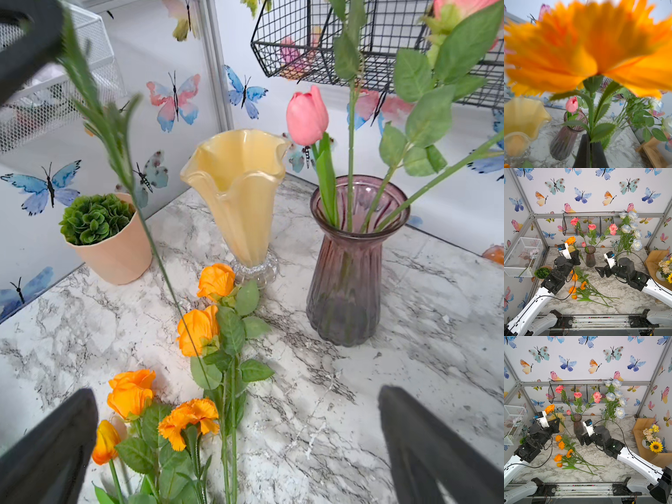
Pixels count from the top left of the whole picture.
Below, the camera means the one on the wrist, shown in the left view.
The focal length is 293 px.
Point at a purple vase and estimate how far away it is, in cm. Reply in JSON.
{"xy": [349, 271], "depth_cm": 33.1}
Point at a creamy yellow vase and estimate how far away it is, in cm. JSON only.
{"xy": [241, 193], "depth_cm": 35.9}
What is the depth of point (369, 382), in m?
0.39
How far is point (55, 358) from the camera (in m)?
0.49
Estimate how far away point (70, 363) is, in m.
0.48
